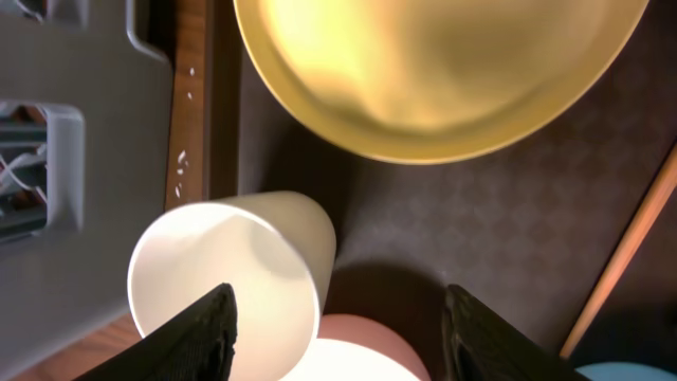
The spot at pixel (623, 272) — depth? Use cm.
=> 17.2
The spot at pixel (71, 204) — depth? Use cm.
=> 16.5
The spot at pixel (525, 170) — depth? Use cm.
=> 17.5
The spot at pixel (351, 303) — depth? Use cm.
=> 20.6
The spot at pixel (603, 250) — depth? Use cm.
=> 17.3
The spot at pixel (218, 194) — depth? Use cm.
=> 21.2
